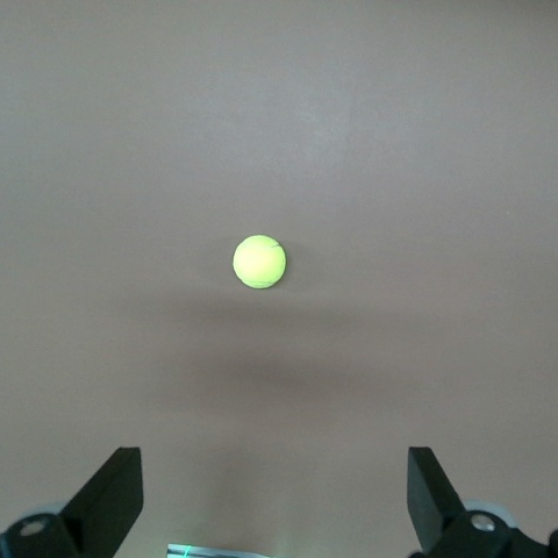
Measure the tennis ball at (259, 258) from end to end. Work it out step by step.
Actual span ≈ 6.5 cm
Edges: (259, 235), (259, 287)
Span in the image = 287 - 235 = 52 px
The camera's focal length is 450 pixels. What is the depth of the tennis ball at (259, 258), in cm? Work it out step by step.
Depth = focal length * actual span / span in the image = 450 * 6.5 / 52 = 56.2 cm
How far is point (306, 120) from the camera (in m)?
0.566
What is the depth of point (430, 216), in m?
0.588
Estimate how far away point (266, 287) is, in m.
0.607
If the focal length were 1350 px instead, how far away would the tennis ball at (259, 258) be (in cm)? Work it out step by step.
Depth = focal length * actual span / span in the image = 1350 * 6.5 / 52 = 168.8 cm
